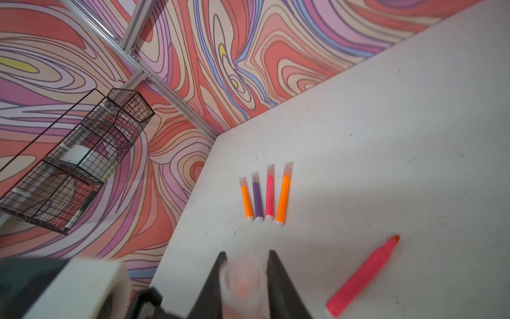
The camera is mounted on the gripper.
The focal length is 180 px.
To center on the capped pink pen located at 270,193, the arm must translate right.
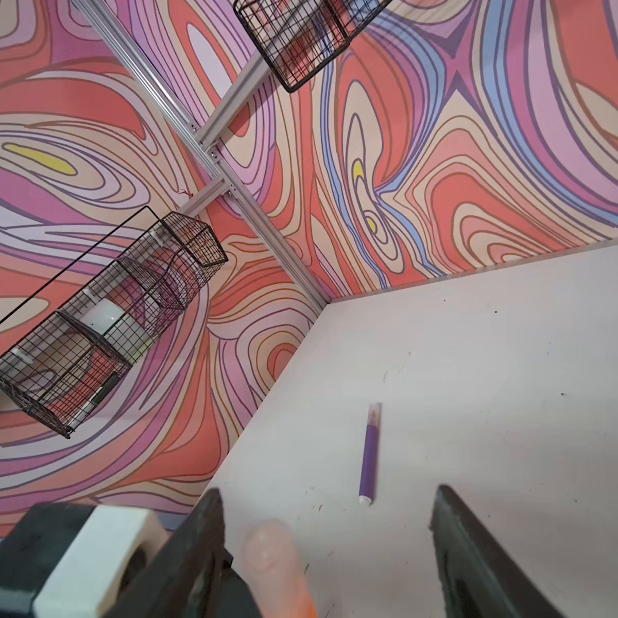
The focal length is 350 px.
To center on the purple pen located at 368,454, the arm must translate right.
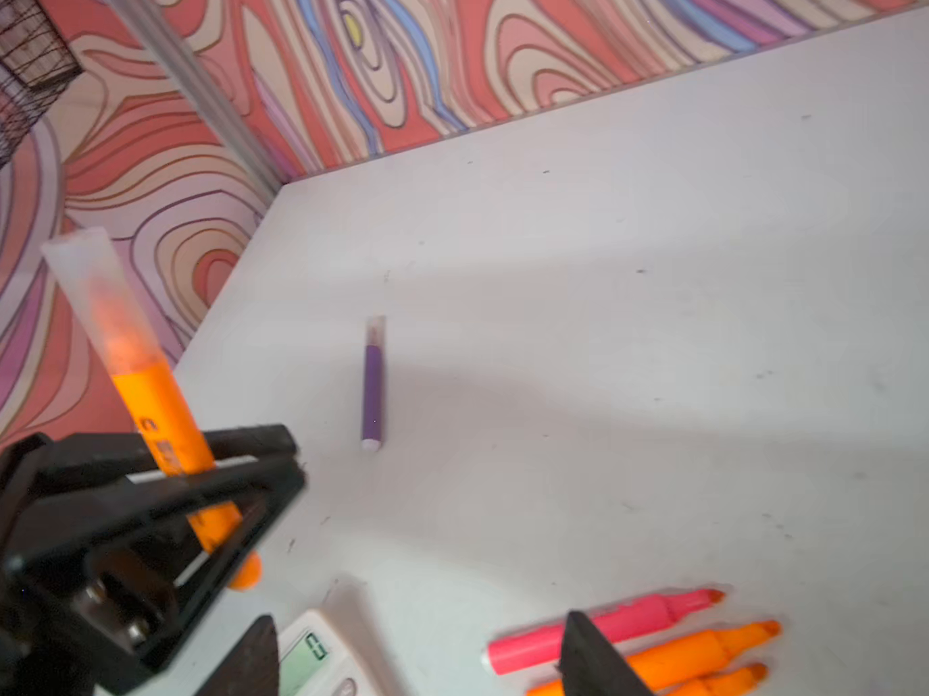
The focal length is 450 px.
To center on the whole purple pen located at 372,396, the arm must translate left.
